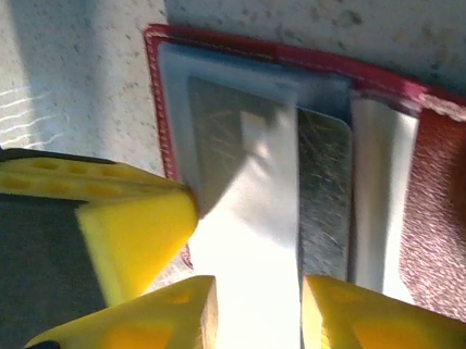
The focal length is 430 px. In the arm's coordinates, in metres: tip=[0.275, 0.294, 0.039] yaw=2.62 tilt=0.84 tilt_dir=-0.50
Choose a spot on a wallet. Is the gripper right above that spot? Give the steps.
Wallet: at (383, 182)
Going straight down, the gripper lands at: (320, 252)
Gap right in the picture ≈ 0.012 m
Gap up in the picture ≈ 0.025 m
Picture right, in the arm's axes = (cos(yaw), sin(yaw)) = (cos(2.62), sin(2.62)) = (-0.867, 0.498)
Picture up, in the arm's axes = (-sin(yaw), cos(yaw)) = (-0.498, -0.867)
Move = gap right · picture right + gap up · picture up = 0.012 · (-0.867, 0.498) + 0.025 · (-0.498, -0.867) = (-0.023, -0.016) m
Goal = tip + move = (0.275, 0.294) + (-0.023, -0.016) = (0.252, 0.278) m
Length of the move = √((-0.023)² + (-0.016)²) = 0.028 m
Lined up (within 0.02 m)? 0.028 ≥ 0.02, so no
